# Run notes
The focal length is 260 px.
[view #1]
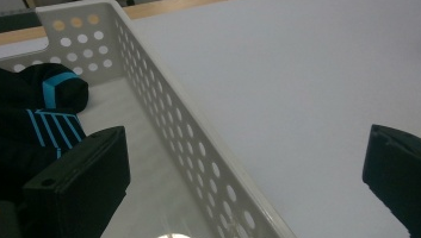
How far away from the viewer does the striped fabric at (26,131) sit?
Around 0.183 meters.
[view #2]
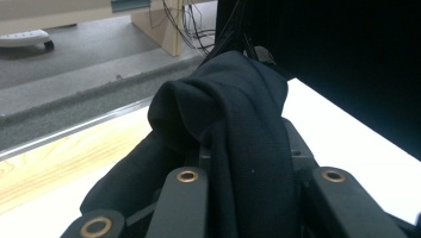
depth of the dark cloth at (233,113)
The camera is 0.082 meters from the dark cloth at (233,113).
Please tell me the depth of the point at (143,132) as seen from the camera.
It's about 0.424 meters away.
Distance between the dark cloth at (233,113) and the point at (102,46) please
The distance is about 1.877 meters.
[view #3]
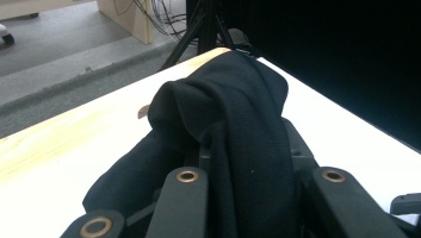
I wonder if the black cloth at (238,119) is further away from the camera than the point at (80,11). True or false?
False
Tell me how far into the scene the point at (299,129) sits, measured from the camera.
Estimated at 0.400 meters.
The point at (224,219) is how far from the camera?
Approximately 0.071 meters.
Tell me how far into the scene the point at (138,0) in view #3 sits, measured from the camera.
It's 1.445 meters away.
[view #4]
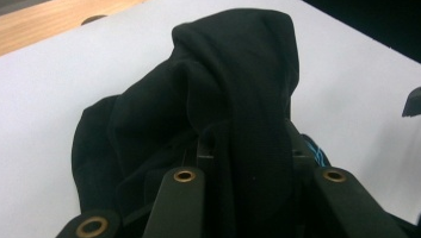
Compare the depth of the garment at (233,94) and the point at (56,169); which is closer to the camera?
Should be the garment at (233,94).
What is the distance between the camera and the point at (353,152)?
The camera is 0.235 meters from the point at (353,152).
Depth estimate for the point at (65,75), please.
Depth: 0.252 meters.
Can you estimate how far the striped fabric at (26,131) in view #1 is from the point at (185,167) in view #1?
Best guess: 0.112 meters.
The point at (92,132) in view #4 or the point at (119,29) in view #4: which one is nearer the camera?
The closer one is the point at (92,132) in view #4.
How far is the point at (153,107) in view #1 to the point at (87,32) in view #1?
Somewhere around 0.105 meters.
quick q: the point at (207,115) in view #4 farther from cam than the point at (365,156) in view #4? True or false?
False
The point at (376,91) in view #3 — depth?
It's 0.980 meters away.
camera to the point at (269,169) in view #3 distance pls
Looks like 0.074 meters.
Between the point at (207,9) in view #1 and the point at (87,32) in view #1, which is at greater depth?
The point at (207,9) in view #1, I'd say.
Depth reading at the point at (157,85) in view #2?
Estimated at 1.532 meters.
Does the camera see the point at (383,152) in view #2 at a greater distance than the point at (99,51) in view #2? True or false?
False
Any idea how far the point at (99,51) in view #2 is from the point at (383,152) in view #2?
Approximately 1.706 meters.
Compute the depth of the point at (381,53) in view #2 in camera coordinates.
Estimated at 0.972 meters.
